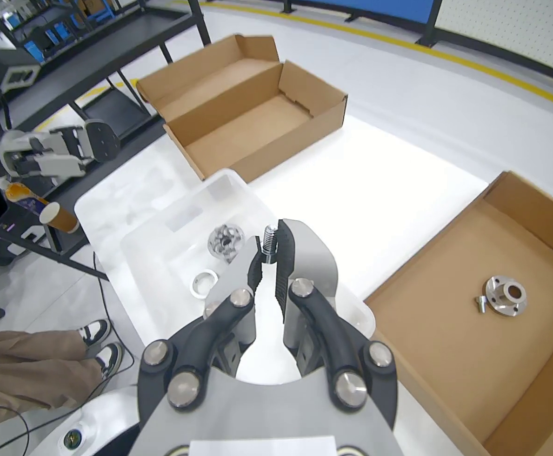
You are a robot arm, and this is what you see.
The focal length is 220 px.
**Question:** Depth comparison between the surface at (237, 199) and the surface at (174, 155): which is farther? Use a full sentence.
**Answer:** Between the surface at (237, 199) and the surface at (174, 155), the one lying at greater depth is the surface at (174, 155).

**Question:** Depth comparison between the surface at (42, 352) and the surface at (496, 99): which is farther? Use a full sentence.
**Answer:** Between the surface at (42, 352) and the surface at (496, 99), the one lying at greater depth is the surface at (496, 99).

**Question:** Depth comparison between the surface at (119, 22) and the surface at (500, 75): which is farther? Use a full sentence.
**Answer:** Between the surface at (119, 22) and the surface at (500, 75), the one lying at greater depth is the surface at (500, 75).

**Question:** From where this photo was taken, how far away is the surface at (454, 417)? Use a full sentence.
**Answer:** The surface at (454, 417) has a depth from the camera of 19.9 centimetres.

